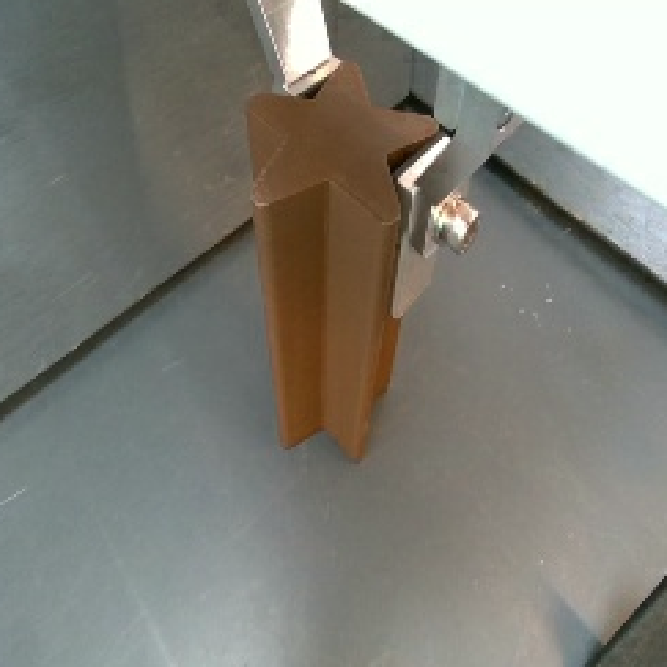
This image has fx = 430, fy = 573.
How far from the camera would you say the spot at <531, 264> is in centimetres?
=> About 23 centimeters.
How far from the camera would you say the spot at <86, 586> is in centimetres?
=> About 16 centimeters.
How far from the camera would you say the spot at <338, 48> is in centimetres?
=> About 25 centimeters.
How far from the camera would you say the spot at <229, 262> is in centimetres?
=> About 23 centimeters.
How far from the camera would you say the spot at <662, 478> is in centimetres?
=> About 18 centimeters.
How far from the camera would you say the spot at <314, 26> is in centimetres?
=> About 14 centimeters.
